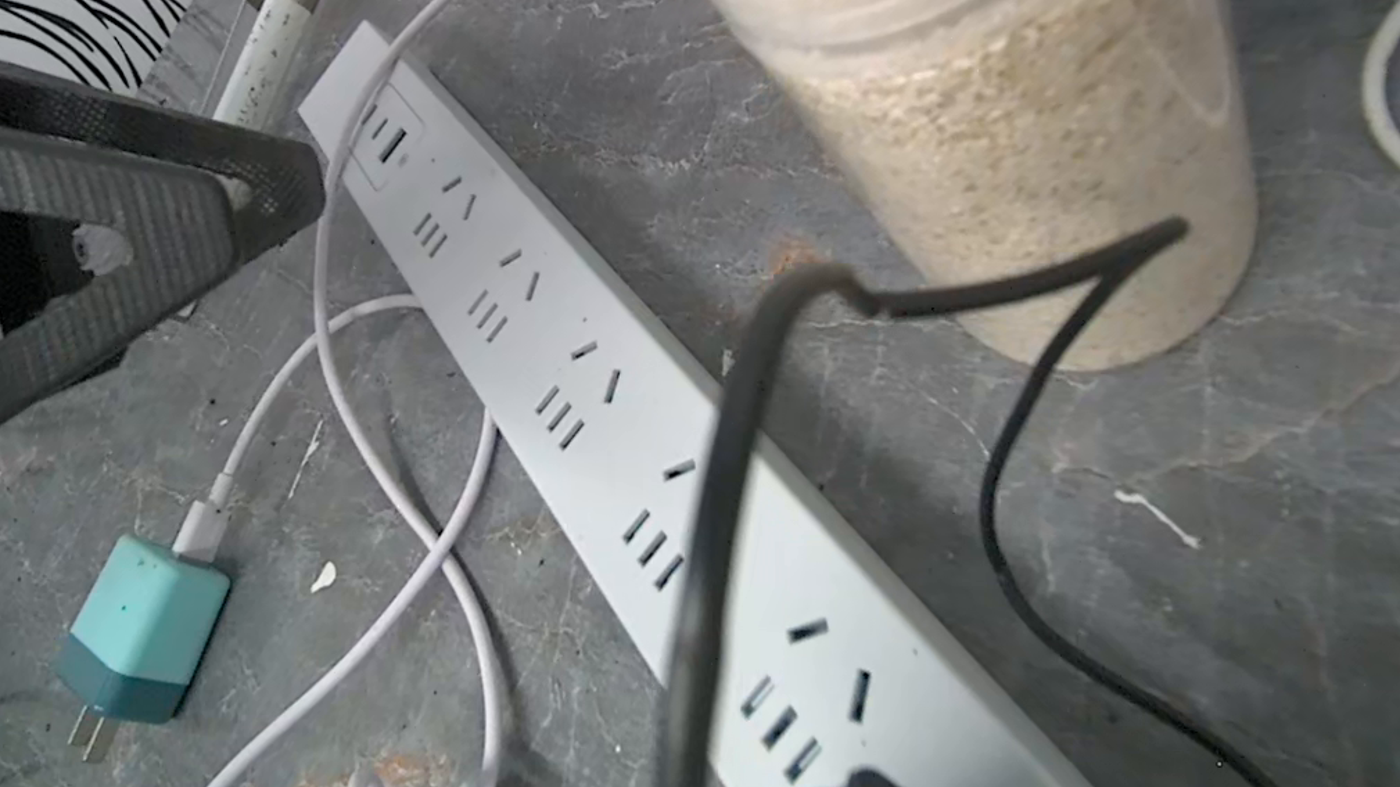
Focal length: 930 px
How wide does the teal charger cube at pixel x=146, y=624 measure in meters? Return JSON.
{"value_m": 0.038}
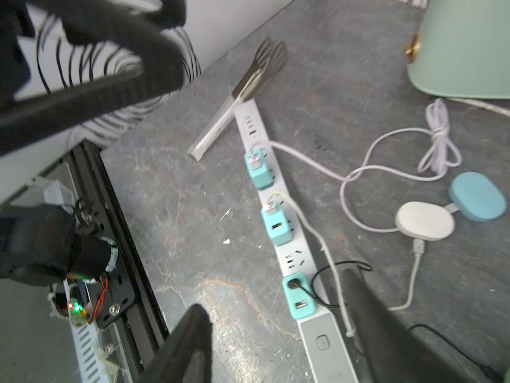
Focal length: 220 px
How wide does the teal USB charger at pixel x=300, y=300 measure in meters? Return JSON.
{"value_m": 0.032}
